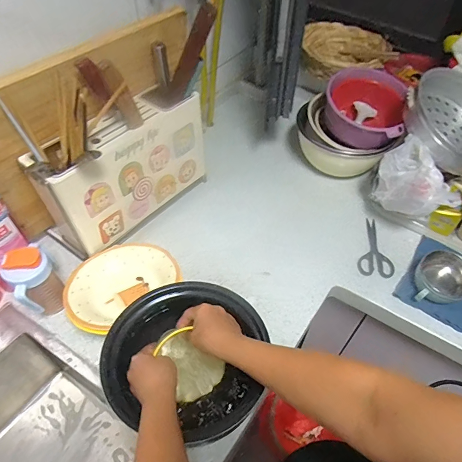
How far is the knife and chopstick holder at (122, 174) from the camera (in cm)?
73.4
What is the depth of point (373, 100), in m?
0.83
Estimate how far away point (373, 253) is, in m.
0.83
